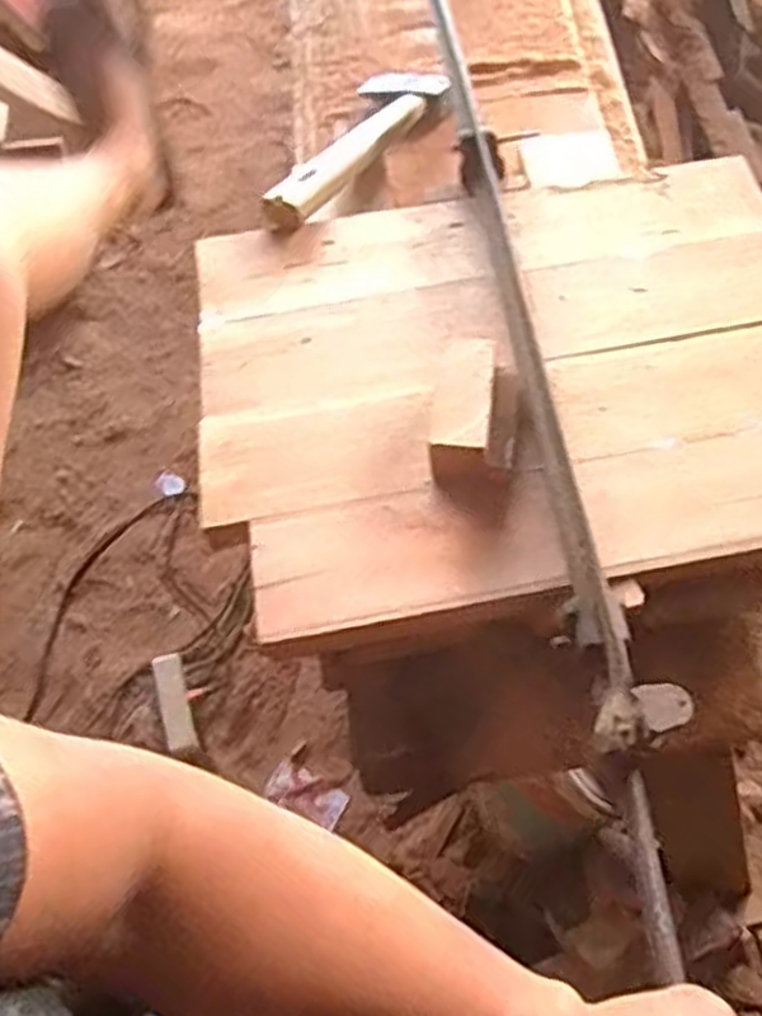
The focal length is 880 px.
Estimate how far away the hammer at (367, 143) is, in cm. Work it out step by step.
Edge pixels: (267, 227), (440, 74)
Physical span across the view ≈ 25.8 cm
Apparent span = sqrt((440 - 267)^2 + (227 - 74)^2) = 231 px
Depth = focal length * physical span / apparent span = 880 * 25.8 / 231 = 98.3 cm
